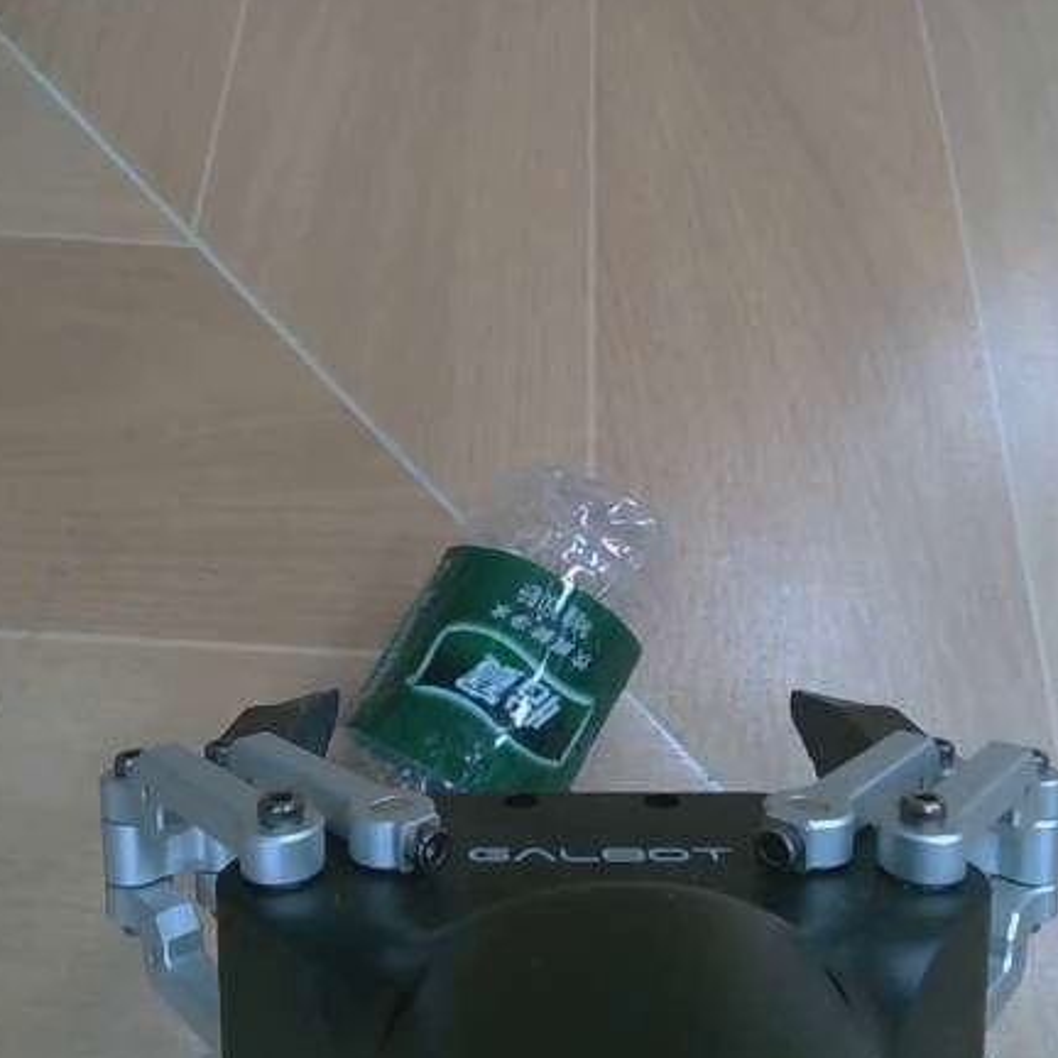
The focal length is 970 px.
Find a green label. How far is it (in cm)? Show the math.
Location: (495, 684)
Opposite edges: (403, 628), (597, 733)
Apparent size = sqrt((597 - 403)^2 + (733 - 628)^2) = 221 px
Real size ≈ 5.4 cm
Distance from the camera = focal length * real size / apparent size = 970 * 5.4 / 221 = 23.7 cm
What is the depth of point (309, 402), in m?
0.315
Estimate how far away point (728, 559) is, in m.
0.304
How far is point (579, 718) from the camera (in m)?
0.230
